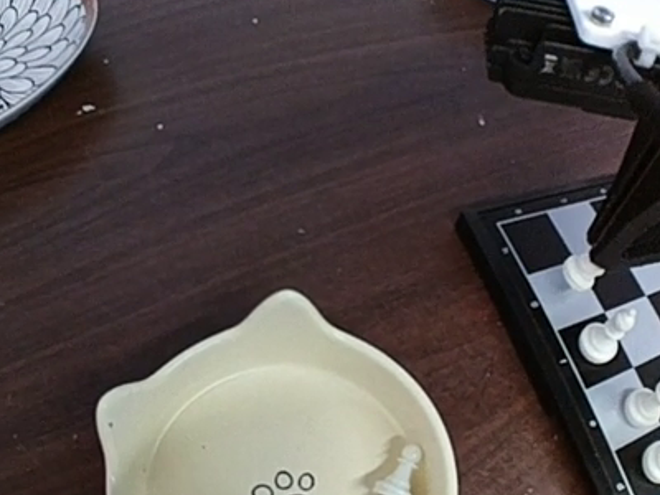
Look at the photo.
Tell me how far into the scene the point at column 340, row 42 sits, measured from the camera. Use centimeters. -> 37.6
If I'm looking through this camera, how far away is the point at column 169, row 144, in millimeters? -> 313
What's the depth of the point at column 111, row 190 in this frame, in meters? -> 0.292
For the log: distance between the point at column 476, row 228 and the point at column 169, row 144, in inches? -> 7.1
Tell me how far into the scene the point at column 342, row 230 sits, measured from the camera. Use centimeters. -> 28.7
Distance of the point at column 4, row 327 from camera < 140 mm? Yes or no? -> No.
